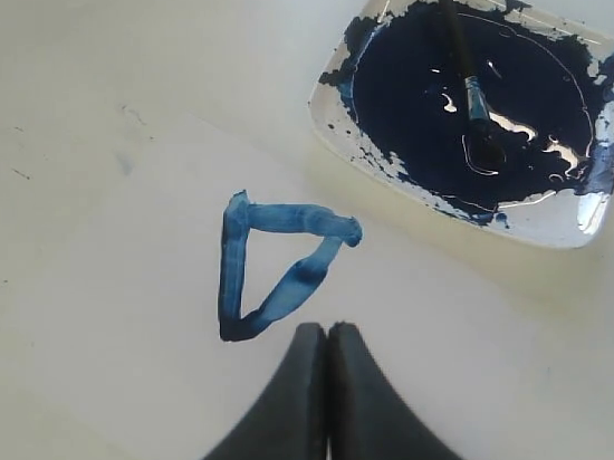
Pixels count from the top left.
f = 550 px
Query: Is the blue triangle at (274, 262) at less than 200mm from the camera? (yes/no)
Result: no
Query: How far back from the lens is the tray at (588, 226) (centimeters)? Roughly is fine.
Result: 39cm
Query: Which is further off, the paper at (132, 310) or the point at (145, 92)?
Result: the point at (145, 92)
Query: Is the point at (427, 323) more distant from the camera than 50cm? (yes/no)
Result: no
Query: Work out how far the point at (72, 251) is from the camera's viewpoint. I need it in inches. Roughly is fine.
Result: 14in
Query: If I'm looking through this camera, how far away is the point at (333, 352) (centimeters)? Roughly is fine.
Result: 10cm
